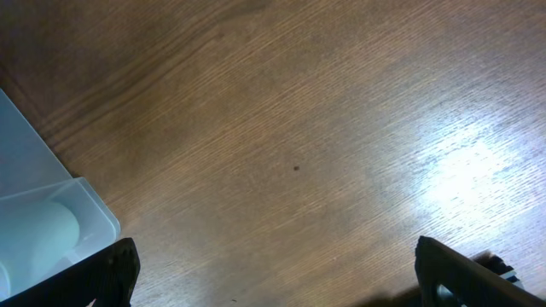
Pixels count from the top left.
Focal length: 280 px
I want to know how far point x=85, y=199 is from the camera. Tell me briefly.
Maybe 283 millimeters.
Please tell me the depth of point x=508, y=76 as seen from the camera. Tell me briefly.
Roughly 238 millimeters.
Depth estimate for point x=391, y=274, please. Tell me briefly.
Depth: 283 millimeters.
How far does the camera sit from point x=301, y=246? Tell me briefly.
Roughly 282 millimeters from the viewpoint.
Estimate the distance between the camera and point x=243, y=217. Tell me briefly.
Approximately 279 millimeters.
